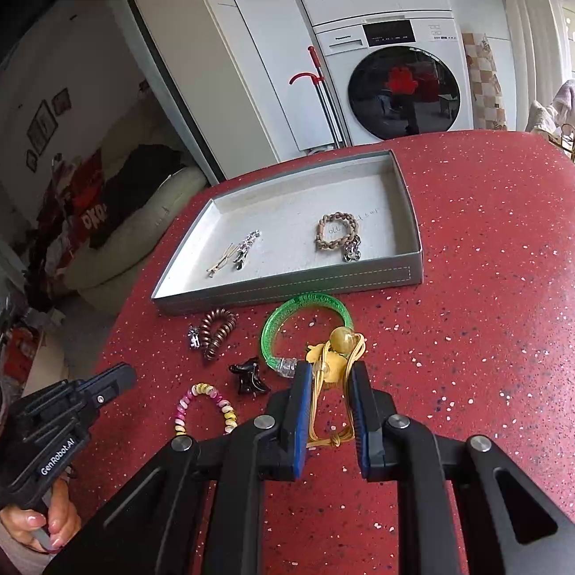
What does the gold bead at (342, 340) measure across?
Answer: 13mm
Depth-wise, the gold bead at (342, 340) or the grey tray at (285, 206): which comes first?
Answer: the gold bead
